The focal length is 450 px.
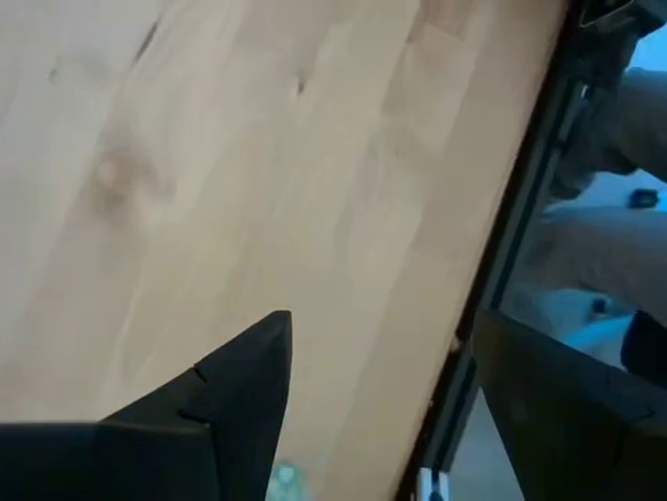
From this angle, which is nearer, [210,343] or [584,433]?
[584,433]

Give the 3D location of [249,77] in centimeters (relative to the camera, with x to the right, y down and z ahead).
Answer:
(-4.9, -10.0, 26.2)

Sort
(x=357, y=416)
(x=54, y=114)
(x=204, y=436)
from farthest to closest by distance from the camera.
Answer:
(x=357, y=416)
(x=54, y=114)
(x=204, y=436)

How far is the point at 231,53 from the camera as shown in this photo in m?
0.260

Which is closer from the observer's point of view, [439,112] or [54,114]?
[54,114]

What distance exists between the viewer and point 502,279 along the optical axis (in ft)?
0.946

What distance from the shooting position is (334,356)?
0.274m

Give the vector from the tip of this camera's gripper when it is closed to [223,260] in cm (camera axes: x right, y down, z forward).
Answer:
(-7.5, -1.4, 15.1)

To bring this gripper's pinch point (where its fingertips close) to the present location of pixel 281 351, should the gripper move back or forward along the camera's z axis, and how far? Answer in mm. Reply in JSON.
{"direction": "back", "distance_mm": 20}

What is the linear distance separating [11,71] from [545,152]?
31.6 cm

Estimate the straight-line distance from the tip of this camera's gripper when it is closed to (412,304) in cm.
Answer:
17.8

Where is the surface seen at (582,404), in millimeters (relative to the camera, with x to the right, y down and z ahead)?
(36, 22, 63)

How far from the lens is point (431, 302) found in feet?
0.934

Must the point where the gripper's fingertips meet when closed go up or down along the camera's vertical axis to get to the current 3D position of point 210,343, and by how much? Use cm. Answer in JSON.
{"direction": "down", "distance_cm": 3.3}

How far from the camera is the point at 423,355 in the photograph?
284mm

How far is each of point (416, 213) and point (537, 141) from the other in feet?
0.312

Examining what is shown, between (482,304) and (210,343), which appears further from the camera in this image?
(482,304)

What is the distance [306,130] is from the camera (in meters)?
0.268

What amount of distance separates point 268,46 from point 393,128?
0.088 meters

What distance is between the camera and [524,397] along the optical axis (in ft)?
0.253

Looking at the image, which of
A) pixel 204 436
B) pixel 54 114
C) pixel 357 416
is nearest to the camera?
pixel 204 436

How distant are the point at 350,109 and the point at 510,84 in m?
0.110

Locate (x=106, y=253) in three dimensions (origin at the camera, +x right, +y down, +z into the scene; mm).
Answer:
(-126, 2, 249)

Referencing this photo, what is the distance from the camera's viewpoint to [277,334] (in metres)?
0.088

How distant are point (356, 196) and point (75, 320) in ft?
0.568

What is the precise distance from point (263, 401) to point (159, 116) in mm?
219

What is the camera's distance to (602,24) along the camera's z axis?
27.0 centimetres
